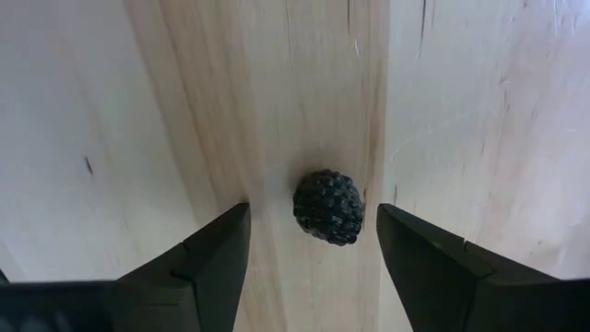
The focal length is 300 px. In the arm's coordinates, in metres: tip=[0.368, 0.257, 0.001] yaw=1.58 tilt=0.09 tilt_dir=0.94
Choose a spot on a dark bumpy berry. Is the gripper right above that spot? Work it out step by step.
Dark bumpy berry: at (326, 198)
Going straight down, the gripper lands at: (321, 215)
Error right in the picture ≈ -0.001 m
Error up in the picture ≈ 0.014 m
Picture right, in the arm's axes = (cos(yaw), sin(yaw)) = (cos(1.58), sin(1.58)) = (-0.009, 1.000)
Picture up, in the arm's axes = (-sin(yaw), cos(yaw)) = (-1.000, -0.009)
Move = error right × picture right + error up × picture up = -0.001 × (-0.009, 1.000) + 0.014 × (-1.000, -0.009) = (-0.014, -0.001) m
Target = tip + move = (0.368, 0.257) + (-0.014, -0.001) = (0.354, 0.256) m
Length of the move = √((-0.014)² + (-0.001)²) = 0.014 m
Lined up (within 0.02 m)? 0.014 < 0.02, so yes
